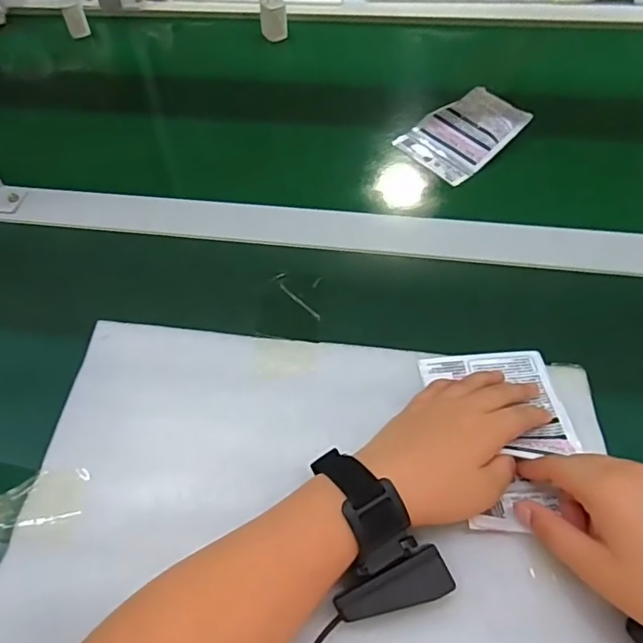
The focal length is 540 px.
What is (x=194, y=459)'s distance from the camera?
39.7cm

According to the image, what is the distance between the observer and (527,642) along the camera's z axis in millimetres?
329

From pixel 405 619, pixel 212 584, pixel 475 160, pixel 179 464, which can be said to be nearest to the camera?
pixel 212 584

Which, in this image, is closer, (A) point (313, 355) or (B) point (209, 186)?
(A) point (313, 355)

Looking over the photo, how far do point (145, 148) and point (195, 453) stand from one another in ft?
2.422

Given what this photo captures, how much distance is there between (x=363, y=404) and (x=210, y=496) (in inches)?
5.23

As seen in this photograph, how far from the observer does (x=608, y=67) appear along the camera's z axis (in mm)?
1442

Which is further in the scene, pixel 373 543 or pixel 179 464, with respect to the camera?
pixel 179 464

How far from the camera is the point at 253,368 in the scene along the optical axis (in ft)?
1.443

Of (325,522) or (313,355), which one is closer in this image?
(325,522)

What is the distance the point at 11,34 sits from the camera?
2.744 ft

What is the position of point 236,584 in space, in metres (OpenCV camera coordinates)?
(-0.049, 0.148, 0.307)

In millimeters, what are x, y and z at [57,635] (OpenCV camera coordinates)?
(-167, 197, 333)

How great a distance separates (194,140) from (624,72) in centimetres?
113.4

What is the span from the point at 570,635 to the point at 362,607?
4.75 inches

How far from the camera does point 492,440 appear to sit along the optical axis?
1.215 feet

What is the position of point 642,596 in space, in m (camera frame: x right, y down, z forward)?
(0.165, 0.142, 0.300)

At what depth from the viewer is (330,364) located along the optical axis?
0.441m

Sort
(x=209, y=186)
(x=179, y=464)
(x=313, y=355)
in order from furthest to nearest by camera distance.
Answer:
(x=209, y=186), (x=313, y=355), (x=179, y=464)

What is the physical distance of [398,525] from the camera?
32.3 centimetres

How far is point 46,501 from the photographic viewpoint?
37.8cm

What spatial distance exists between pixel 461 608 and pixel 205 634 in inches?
6.05

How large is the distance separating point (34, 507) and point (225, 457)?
0.140 metres
